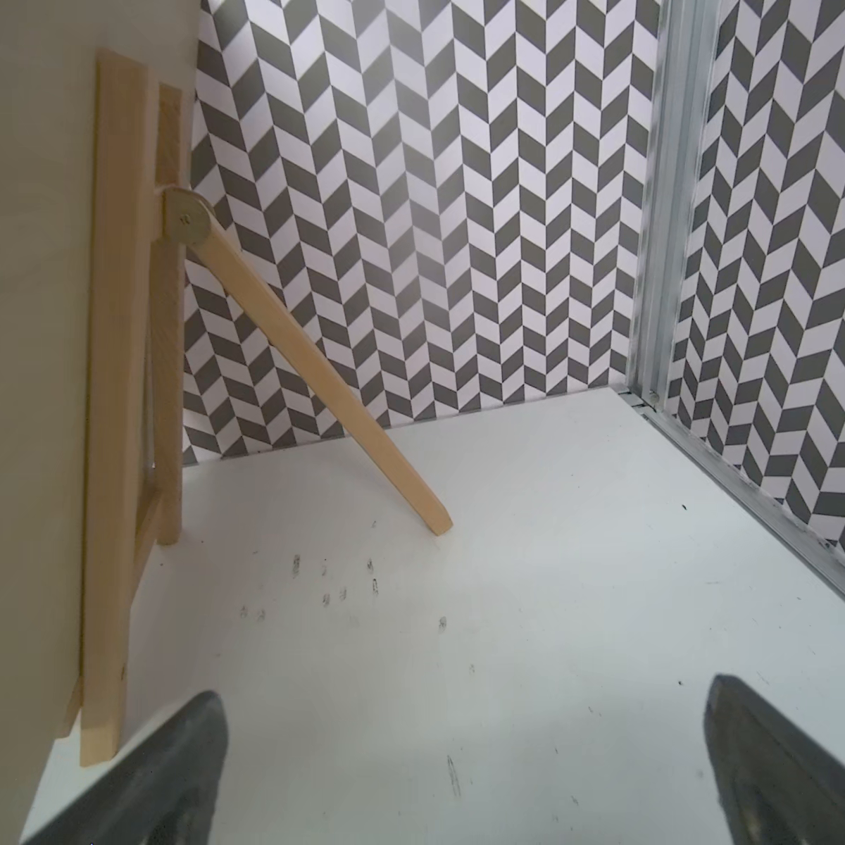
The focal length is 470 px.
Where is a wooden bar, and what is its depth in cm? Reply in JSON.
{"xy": [127, 86], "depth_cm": 14.8}
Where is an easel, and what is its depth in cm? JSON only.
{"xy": [150, 218], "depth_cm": 17.0}
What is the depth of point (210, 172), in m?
0.370
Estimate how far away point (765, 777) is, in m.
0.077
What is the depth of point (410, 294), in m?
0.449
